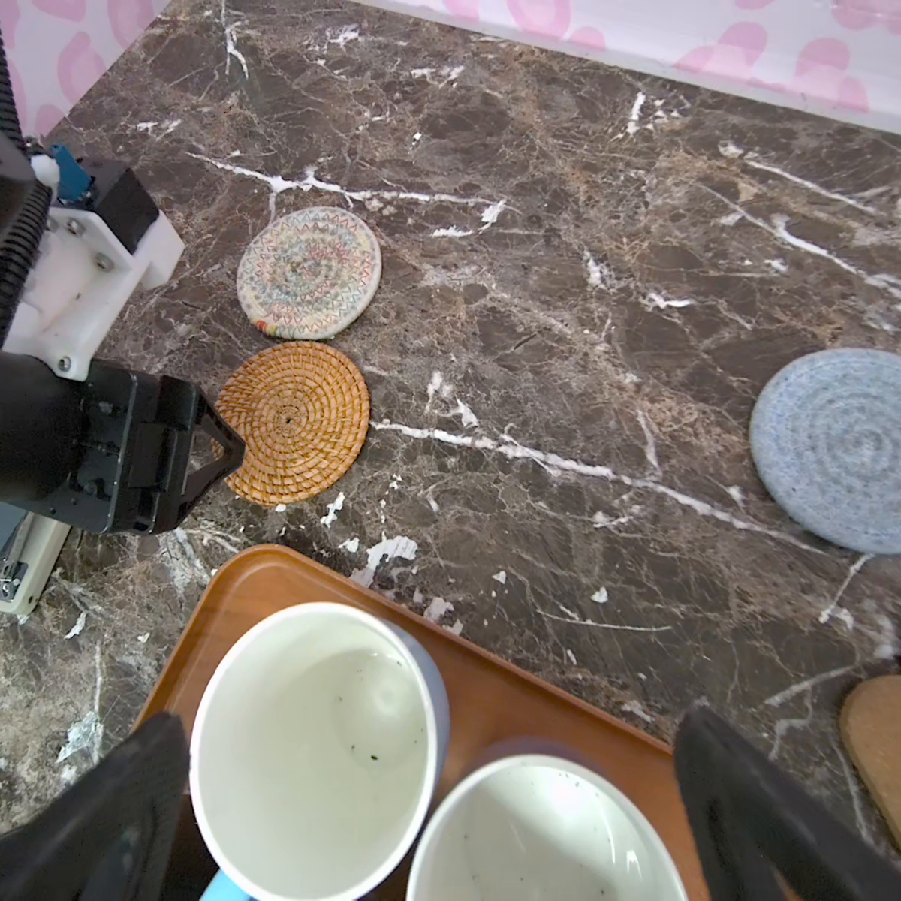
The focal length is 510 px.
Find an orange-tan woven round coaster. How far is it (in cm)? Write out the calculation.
Position in the image: (293, 402)
Opposite edges: (284, 344), (306, 498)
Apparent size = sqrt((306 - 284)**2 + (498 - 344)**2) = 156 px
Real size ~ 10.4 cm
Depth = focal length * real size / apparent size = 510 * 10.4 / 156 = 34.0 cm
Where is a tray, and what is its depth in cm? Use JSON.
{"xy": [509, 708], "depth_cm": 25.1}
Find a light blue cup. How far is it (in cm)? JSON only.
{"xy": [269, 774], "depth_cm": 19.5}
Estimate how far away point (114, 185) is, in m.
0.218
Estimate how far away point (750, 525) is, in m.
0.265
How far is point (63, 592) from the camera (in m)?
0.313
